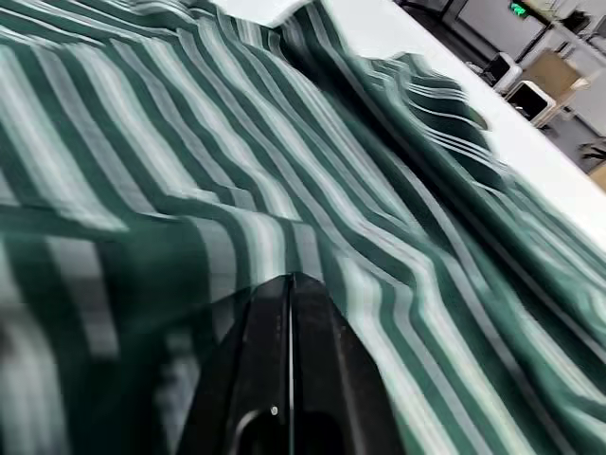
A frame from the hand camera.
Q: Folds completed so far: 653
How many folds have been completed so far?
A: So far, 653 folds have been completed.
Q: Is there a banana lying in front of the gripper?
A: No, there isn't.
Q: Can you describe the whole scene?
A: A green fabric with pale stripes is spread out in loose folds over a white surface and fills most of the view. The black gripper reaches in from the bottom edge. Beyond the table, at the top right, there is a grey floor with some blurry objects, including something brown and a small green light.
Q: between the spot at (305, 21) and the striped cloth at (398, 209) which is further from camera
A: The spot at (305, 21)
Q: How far would I have to move to get from the striped cloth at (398, 209) to the spot at (438, 104) in a straight line?
A: Approximately 0.144 meters
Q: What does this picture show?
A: A dark gripper is positioned over a rumpled green cloth with white and grey stripes on a white table.
